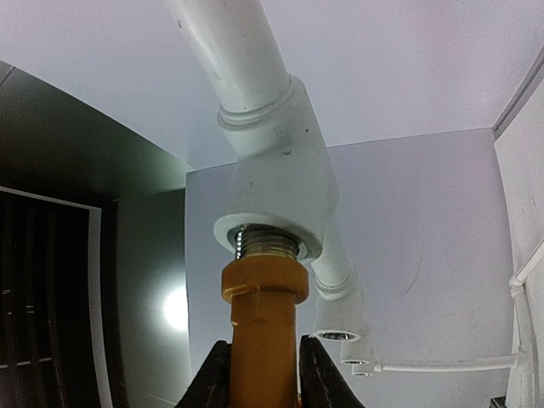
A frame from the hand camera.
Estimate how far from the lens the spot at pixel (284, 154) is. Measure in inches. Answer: 3.8
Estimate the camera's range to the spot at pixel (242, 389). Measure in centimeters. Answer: 6.8
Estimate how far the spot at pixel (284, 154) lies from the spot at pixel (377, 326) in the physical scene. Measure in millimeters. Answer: 724
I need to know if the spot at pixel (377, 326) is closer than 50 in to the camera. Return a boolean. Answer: true
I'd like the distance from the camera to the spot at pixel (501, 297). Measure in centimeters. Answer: 56.2
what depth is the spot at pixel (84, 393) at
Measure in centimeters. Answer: 130.9
